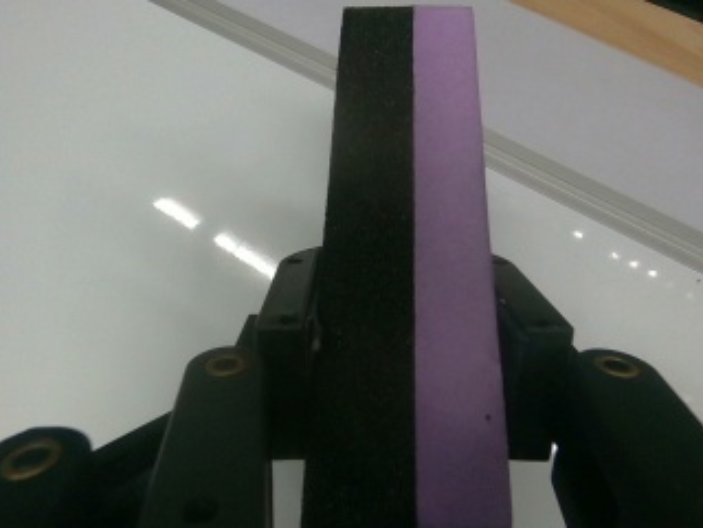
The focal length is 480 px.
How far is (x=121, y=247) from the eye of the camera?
0.523ft

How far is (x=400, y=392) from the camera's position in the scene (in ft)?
0.24

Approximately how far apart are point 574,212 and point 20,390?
0.20 meters

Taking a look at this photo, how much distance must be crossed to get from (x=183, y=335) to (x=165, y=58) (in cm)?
12.6

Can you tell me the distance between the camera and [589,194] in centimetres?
19.0

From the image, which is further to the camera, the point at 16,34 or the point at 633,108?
the point at 633,108

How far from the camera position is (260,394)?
0.06 metres

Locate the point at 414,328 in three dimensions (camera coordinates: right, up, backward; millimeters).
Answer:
(10, -11, -79)

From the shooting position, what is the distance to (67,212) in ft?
0.54

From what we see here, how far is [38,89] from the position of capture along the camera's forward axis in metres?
0.19

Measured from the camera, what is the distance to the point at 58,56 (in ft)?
0.65

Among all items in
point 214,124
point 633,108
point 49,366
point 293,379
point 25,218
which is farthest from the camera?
point 633,108

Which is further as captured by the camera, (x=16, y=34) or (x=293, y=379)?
(x=16, y=34)

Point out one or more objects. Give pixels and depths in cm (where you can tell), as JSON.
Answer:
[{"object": "glossy board", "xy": [45, 166], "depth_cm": 17.2}, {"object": "eraser", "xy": [411, 221]}]

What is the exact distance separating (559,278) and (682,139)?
117 mm

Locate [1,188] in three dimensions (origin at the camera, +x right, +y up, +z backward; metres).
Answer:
(-0.124, 0.027, -0.166)

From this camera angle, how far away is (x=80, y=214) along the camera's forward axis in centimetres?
16.4

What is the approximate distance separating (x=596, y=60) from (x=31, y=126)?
265mm
